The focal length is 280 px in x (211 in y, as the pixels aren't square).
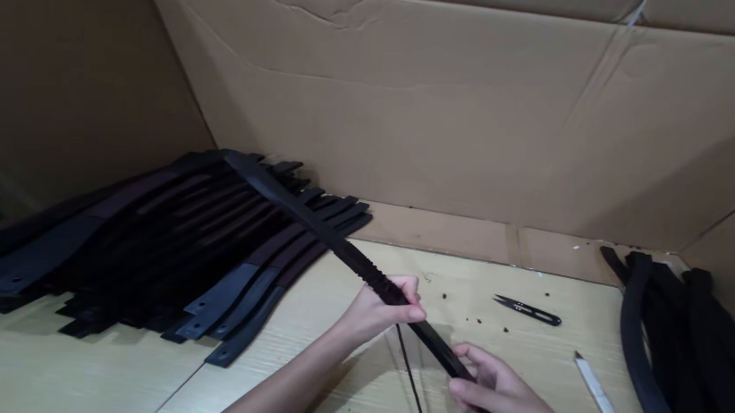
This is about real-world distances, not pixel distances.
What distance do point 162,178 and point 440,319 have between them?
1.580 ft

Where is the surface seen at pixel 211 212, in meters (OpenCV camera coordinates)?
(-0.222, 0.017, 0.468)

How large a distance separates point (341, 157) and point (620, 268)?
2.094ft

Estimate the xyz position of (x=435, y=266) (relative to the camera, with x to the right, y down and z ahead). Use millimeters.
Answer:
(116, 139, 459)

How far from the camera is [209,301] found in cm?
38.4

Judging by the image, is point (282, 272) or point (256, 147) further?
point (256, 147)

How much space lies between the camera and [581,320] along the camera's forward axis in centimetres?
33.9

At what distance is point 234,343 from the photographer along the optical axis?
33.7 centimetres

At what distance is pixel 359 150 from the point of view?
0.623 meters

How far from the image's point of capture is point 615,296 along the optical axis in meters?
0.380

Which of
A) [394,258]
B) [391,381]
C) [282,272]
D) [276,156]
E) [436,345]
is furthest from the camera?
[276,156]

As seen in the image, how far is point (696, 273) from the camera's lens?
0.378 meters

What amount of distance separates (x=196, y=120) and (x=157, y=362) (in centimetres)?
60.6

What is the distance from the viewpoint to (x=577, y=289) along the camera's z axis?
400mm

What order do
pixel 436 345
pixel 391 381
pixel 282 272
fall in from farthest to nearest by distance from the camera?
pixel 282 272 → pixel 391 381 → pixel 436 345

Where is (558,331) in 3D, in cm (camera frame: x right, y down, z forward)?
(26.9, 23.6, 32.6)

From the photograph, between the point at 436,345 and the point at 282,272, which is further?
the point at 282,272

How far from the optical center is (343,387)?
0.280 m

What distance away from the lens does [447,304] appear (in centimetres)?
38.4

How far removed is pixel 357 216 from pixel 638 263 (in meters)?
0.550

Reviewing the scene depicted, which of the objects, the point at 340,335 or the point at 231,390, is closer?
the point at 340,335

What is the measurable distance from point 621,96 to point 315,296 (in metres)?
0.614

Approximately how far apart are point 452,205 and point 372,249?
0.770 ft
